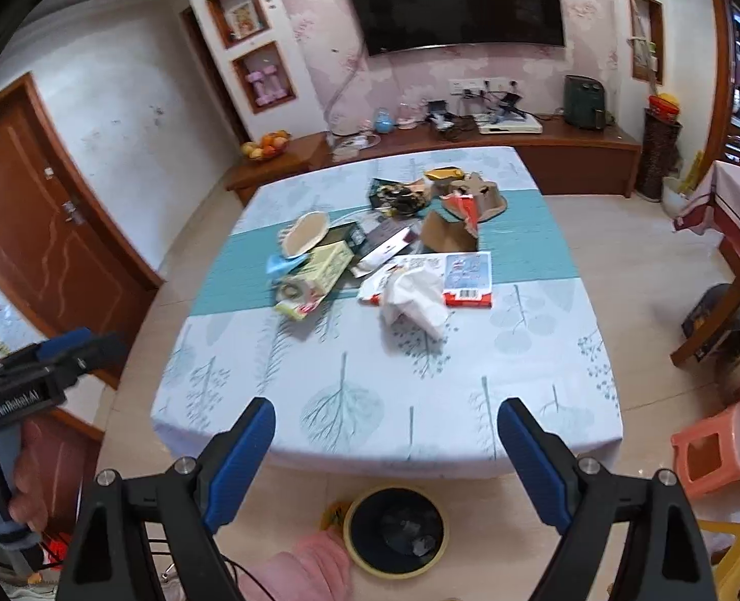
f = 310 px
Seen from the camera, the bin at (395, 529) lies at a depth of 29.1 in.
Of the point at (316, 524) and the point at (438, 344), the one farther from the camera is the point at (316, 524).
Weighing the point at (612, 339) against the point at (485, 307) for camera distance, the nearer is the point at (485, 307).
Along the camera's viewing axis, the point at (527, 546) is 23.3 in out.
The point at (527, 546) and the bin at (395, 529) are 15.8 in apart.
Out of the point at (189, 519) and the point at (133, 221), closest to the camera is the point at (189, 519).
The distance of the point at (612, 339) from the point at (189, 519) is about 50.5 in.
